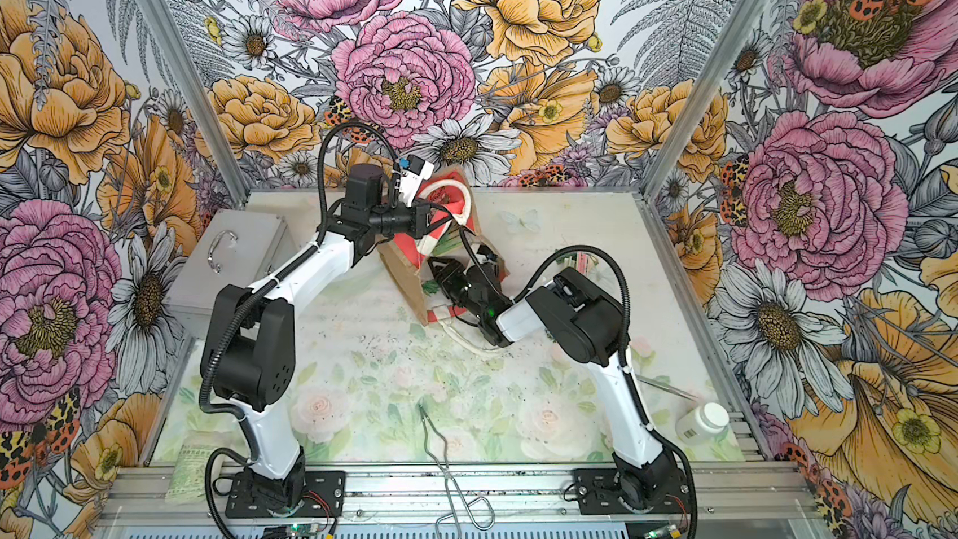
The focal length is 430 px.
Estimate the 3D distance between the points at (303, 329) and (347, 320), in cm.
9.8
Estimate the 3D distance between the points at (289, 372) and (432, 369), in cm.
42.8
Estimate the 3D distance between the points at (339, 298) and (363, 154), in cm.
40.5
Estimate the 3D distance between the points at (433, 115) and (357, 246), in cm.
53.2
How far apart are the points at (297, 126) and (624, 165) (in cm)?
90.8
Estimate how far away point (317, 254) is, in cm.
60.8
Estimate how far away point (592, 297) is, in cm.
63.4
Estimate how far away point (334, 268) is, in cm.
62.8
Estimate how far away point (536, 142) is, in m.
1.150
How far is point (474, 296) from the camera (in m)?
0.858
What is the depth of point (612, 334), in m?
0.606
